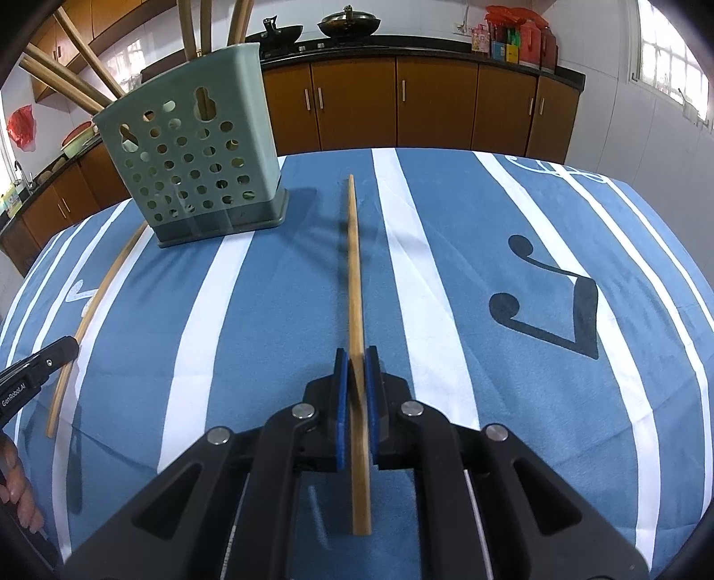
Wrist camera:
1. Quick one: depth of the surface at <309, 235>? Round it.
In camera coordinates, the surface at <309, 235> has a depth of 8 in.
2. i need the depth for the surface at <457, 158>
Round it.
The estimated depth of the surface at <457, 158> from the camera is 11 in.
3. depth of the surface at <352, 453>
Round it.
The z-distance from the camera to the surface at <352, 453> is 4 in.
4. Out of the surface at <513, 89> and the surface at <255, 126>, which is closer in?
In this photo, of the surface at <513, 89> and the surface at <255, 126>, the one closer to the camera is the surface at <255, 126>.
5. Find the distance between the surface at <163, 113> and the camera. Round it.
Looking through the camera, the surface at <163, 113> is about 5 in away.
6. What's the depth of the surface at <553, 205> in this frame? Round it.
The depth of the surface at <553, 205> is 9 in.
